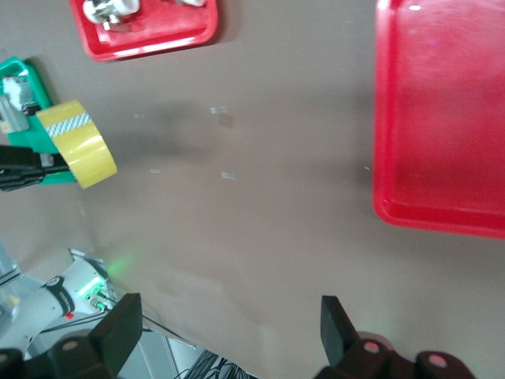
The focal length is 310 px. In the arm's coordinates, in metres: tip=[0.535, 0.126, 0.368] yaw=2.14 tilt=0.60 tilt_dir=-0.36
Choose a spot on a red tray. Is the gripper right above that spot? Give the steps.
Red tray: pixel (439, 174)
Where the gripper would land: (362, 132)
Error right in the image: about 0.112 m
Error up in the image: about -0.047 m
Image right, in the arm's axes = (cos(yaw), sin(yaw)) = (cos(2.14), sin(2.14)) = (-0.539, 0.842)
Image up, in the arm's axes = (-sin(yaw), cos(yaw)) = (-0.842, -0.539)
Move = error right * image right + error up * image up = 0.112 * (-0.539, 0.842) + (-0.047) * (-0.842, -0.539) = (-0.021, 0.120) m
New position = tip + move = (0.535, 0.126) + (-0.021, 0.120) = (0.514, 0.246) m
Length of the move = sqrt((-0.021)^2 + 0.120^2) = 0.122 m
Lined up (within 0.02 m)? 0.122 >= 0.02, so no
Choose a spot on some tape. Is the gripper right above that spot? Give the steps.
Tape: pixel (67, 122)
Where the gripper would land: (362, 132)
Error right in the image: about -0.291 m
Error up in the image: about 0.044 m
Image right, in the arm's axes = (cos(yaw), sin(yaw)) = (cos(2.14), sin(2.14)) = (-0.539, 0.842)
Image up, in the arm's axes = (-sin(yaw), cos(yaw)) = (-0.842, -0.539)
Move = error right * image right + error up * image up = -0.291 * (-0.539, 0.842) + 0.044 * (-0.842, -0.539) = (0.120, -0.269) m
New position = tip + move = (0.535, 0.126) + (0.120, -0.269) = (0.655, -0.143) m
Length of the move = sqrt(0.120^2 + (-0.269)^2) = 0.295 m
Lined up (within 0.02 m)? 0.295 >= 0.02, so no
